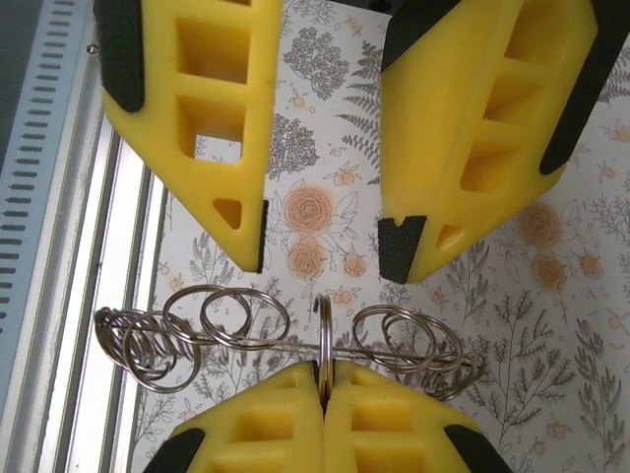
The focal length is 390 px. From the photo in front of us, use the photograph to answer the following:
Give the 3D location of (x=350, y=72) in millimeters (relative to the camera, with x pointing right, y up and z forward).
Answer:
(30, 147, 345)

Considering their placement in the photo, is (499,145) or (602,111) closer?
(499,145)

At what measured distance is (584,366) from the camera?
0.976ft

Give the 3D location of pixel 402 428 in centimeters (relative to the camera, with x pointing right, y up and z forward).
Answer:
(1.6, -3.6, 7.1)

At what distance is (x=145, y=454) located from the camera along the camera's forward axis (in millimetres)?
262

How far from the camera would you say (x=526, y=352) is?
0.297 meters

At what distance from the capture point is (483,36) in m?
0.064

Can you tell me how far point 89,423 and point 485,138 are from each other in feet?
1.017

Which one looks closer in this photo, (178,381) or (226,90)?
(226,90)

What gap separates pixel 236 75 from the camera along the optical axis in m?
0.071

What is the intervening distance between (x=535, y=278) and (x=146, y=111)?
1.080 feet

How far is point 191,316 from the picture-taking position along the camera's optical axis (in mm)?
286

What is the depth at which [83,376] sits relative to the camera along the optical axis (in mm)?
272

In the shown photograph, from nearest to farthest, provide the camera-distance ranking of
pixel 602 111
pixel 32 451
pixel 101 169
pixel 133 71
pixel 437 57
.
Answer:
1. pixel 133 71
2. pixel 437 57
3. pixel 32 451
4. pixel 101 169
5. pixel 602 111

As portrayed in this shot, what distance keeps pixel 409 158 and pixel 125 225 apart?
0.275 meters

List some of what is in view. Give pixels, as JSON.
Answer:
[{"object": "keyring", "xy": [324, 330]}]

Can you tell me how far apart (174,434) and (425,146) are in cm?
7.1

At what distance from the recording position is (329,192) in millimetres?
316
